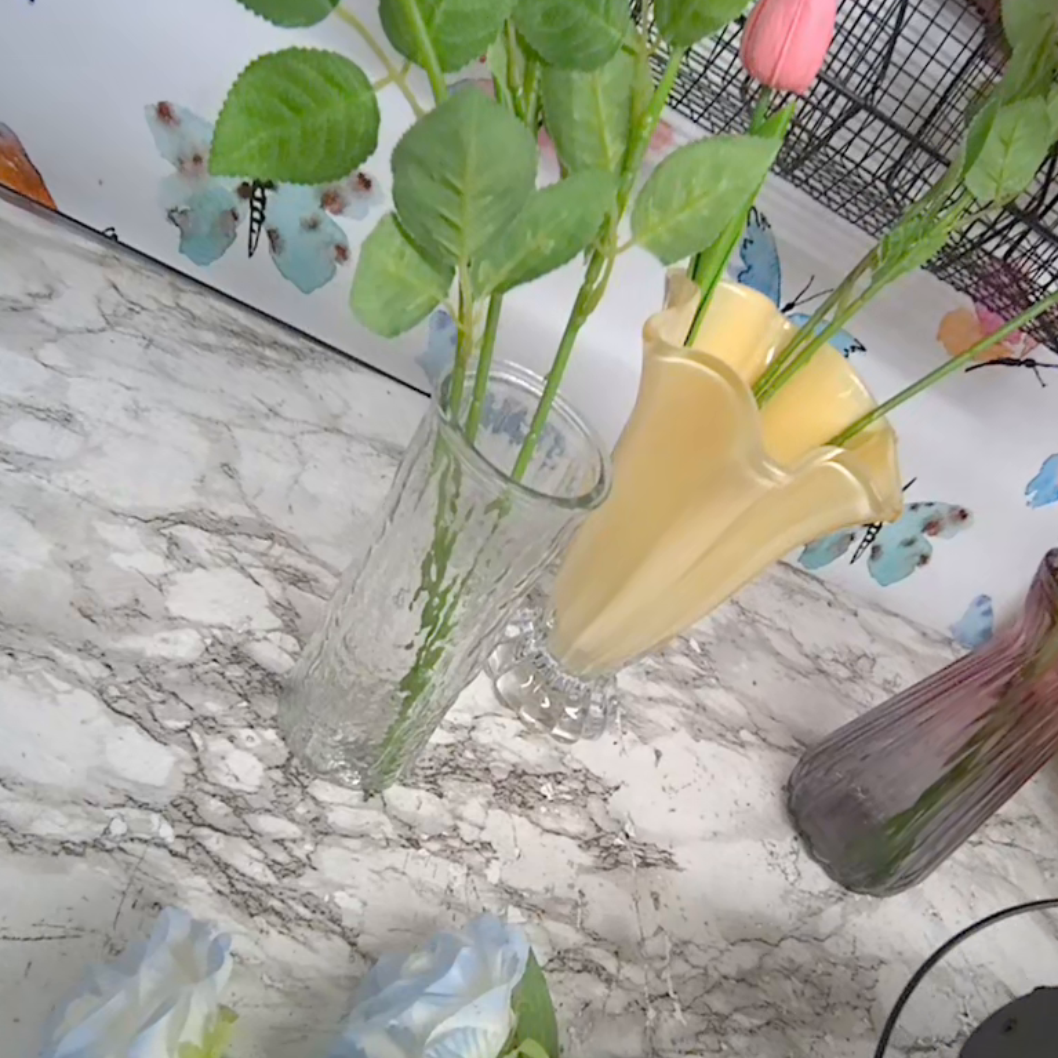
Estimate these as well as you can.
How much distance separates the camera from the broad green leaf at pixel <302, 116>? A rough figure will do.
26 cm

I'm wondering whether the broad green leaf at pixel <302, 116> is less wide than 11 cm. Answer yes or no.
yes

